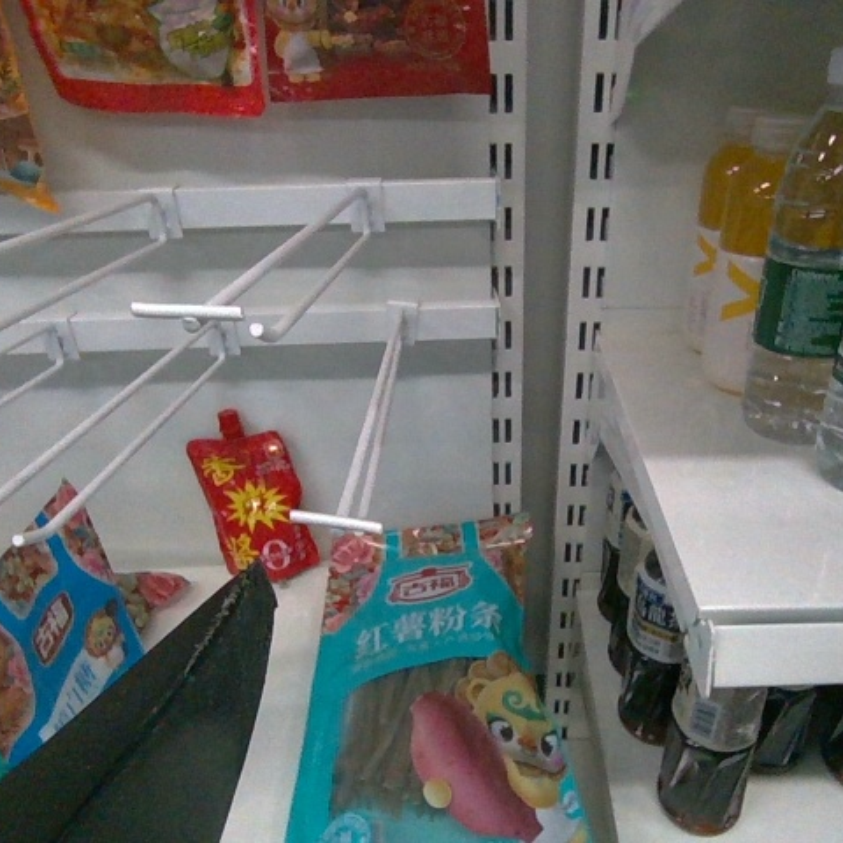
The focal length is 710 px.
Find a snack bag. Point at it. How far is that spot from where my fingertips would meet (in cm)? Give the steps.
Where the fingertips would meet: pixel (560, 600), depth ~ 10.0 cm
Snack bag: pixel (332, 48), depth ~ 45.0 cm
Forward = object depth - fingertip depth = 45.0 - 10.0 = 35.0 cm
Right of the fingertips ~ -11.6 cm
Down from the fingertips ~ -27.5 cm
Total distance = sqrt(forward**2 + right**2 + down**2) = sqrt(35.0**2 + (-11.6)**2 + (-27.5)**2) = 46.0 cm
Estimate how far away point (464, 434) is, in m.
0.666
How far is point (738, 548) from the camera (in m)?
0.359
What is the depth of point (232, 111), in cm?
47.2
